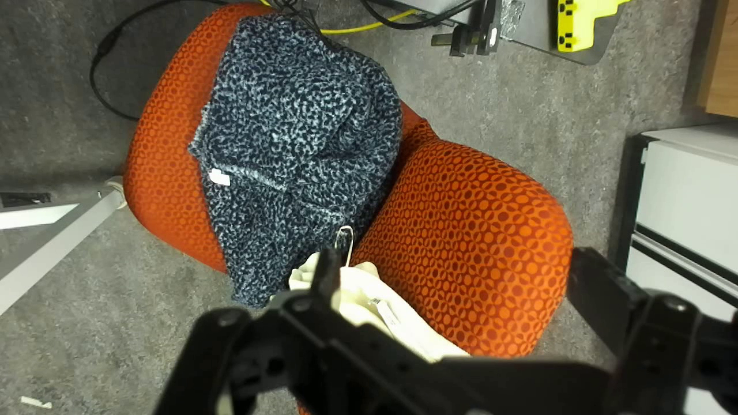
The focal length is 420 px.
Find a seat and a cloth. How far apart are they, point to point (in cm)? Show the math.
Seat: pixel (464, 242), depth ≈ 53.2 cm
Cloth: pixel (296, 143), depth ≈ 68.9 cm
Gap across the image ≈ 28.3 cm
Depth gap = 68.9 − 53.2 = 15.7 cm
Straight-line distance = √(gap across the image² + depth gap²) = √(28.3² + 15.7²) = 32.4 cm
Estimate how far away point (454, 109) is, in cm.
136.5
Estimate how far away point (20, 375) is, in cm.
149.3
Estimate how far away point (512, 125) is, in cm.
141.3
